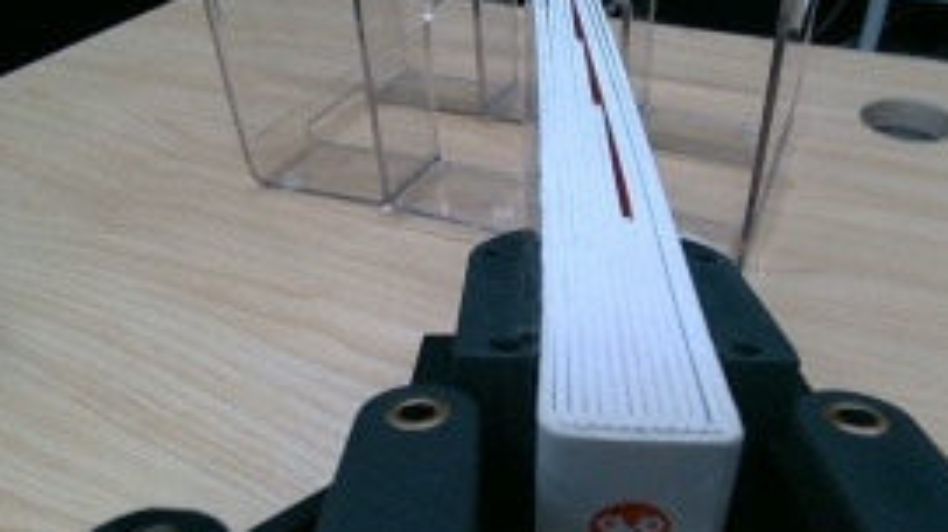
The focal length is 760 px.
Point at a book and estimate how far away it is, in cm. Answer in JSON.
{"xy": [627, 288], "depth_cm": 8.6}
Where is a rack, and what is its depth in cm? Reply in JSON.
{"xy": [491, 47], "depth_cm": 40.2}
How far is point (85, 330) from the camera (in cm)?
30.0
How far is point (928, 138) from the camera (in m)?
0.391
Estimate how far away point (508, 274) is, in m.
0.097
